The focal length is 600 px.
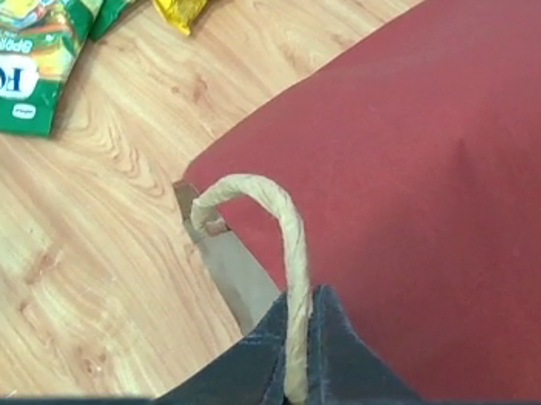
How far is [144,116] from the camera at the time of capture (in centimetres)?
50.0

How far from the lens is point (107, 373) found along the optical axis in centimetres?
40.7

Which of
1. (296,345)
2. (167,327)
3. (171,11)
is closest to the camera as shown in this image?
(296,345)

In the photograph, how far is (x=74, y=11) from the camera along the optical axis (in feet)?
1.74

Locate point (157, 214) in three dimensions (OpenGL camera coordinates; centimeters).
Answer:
(-8.2, -0.9, -45.4)

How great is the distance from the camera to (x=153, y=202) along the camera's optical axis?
460 mm

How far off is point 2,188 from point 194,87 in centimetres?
17.3

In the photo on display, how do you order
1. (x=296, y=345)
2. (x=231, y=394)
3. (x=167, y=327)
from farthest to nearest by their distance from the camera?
1. (x=167, y=327)
2. (x=296, y=345)
3. (x=231, y=394)

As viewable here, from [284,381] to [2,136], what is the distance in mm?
501

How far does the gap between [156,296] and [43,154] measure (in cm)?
16.8

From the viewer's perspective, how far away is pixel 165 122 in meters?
0.49

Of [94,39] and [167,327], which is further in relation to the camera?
[94,39]

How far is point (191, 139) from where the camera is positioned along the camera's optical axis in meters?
0.48

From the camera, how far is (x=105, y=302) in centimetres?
43.1

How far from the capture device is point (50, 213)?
479 millimetres

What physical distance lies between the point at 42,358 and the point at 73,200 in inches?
4.76

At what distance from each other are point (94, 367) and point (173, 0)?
0.972 ft

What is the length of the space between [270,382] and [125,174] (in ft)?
1.35

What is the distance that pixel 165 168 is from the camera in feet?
1.55

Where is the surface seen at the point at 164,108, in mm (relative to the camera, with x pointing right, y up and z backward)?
(-84, 76, -499)

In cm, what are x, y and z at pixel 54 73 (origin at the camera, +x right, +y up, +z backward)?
(-17.3, 10.5, -51.0)

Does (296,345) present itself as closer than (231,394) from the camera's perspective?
No
